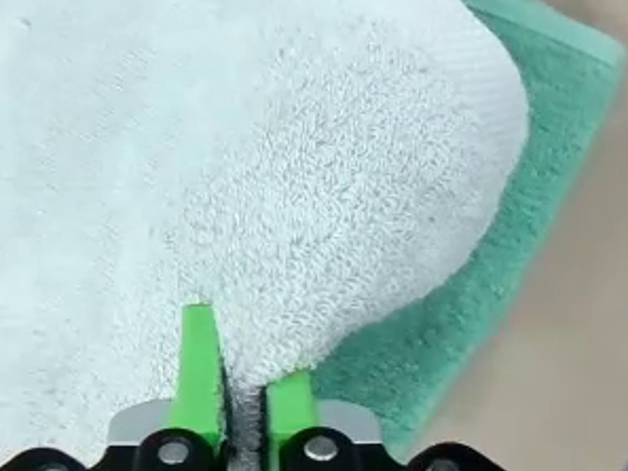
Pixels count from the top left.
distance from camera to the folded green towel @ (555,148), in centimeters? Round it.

Approx. 23 cm

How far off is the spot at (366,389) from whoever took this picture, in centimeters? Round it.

Approx. 24 cm

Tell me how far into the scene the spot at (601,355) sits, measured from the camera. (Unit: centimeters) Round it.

Approx. 26 cm

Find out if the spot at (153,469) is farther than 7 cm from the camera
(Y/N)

Y

